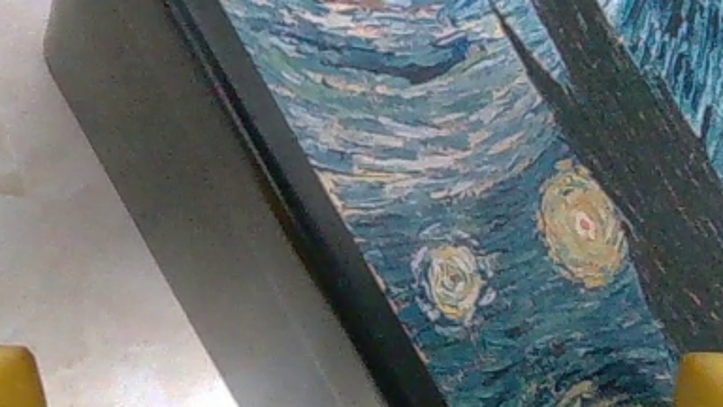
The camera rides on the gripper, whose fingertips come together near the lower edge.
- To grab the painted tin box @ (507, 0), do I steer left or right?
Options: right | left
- right
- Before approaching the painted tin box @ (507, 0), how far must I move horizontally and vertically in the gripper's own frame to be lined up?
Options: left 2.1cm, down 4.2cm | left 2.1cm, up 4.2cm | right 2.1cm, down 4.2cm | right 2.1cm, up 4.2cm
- right 2.1cm, up 4.2cm
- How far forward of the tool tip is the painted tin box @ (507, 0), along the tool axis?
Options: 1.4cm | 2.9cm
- 2.9cm
